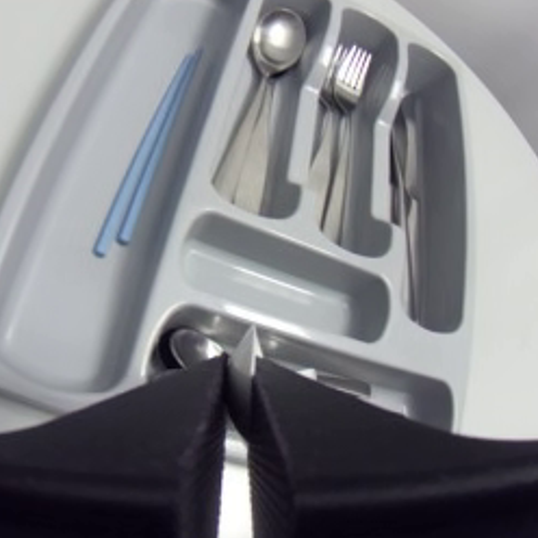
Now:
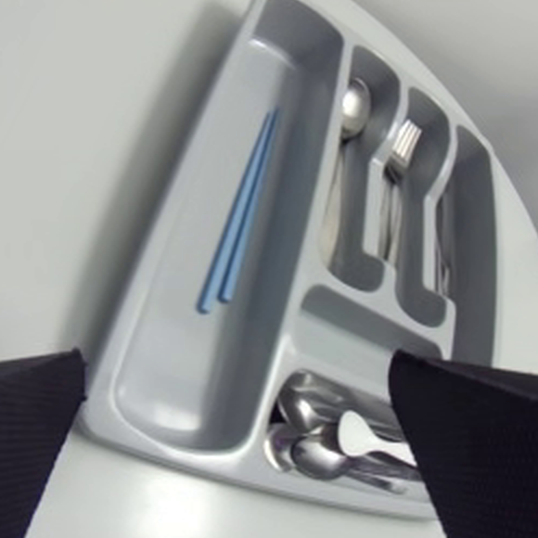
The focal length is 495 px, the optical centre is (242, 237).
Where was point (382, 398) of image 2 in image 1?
[301, 337]
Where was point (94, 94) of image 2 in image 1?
[0, 62]
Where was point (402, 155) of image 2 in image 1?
[351, 82]
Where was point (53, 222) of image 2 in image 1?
out of view
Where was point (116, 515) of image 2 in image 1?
hidden
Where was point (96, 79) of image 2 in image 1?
[3, 48]
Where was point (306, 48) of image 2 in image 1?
out of view
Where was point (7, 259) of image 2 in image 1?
out of view
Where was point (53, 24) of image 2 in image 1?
out of view
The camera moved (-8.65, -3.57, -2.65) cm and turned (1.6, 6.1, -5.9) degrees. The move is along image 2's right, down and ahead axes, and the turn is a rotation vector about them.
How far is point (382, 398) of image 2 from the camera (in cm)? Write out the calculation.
Match in image 1: (301, 337)
Lens distortion: too large to triangulate
Depth by eye ≈ 27.9 cm
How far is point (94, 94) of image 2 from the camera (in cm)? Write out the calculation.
Match in image 1: (0, 62)
Lens distortion: too large to triangulate
Depth by eye ≈ 30.7 cm
